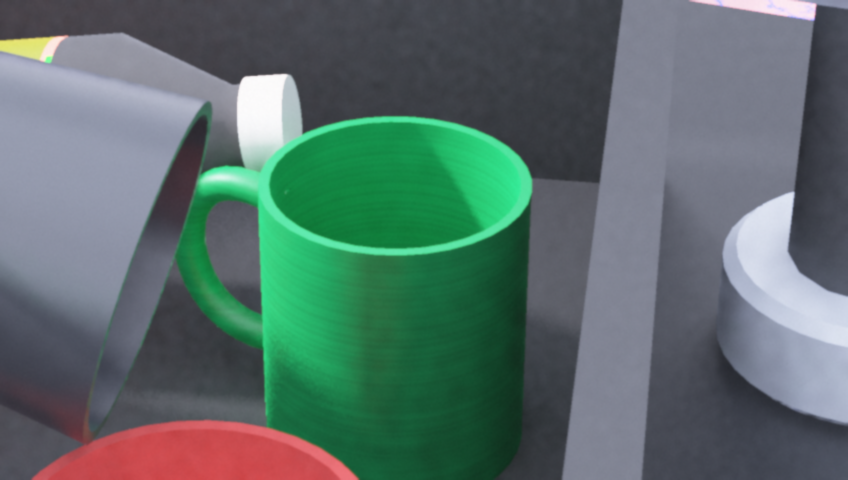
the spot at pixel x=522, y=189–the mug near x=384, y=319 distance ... 55 mm
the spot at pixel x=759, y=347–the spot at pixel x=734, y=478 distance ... 46 mm
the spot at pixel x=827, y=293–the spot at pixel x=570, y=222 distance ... 122 mm
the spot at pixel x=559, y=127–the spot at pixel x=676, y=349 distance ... 110 mm
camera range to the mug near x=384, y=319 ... 586 mm
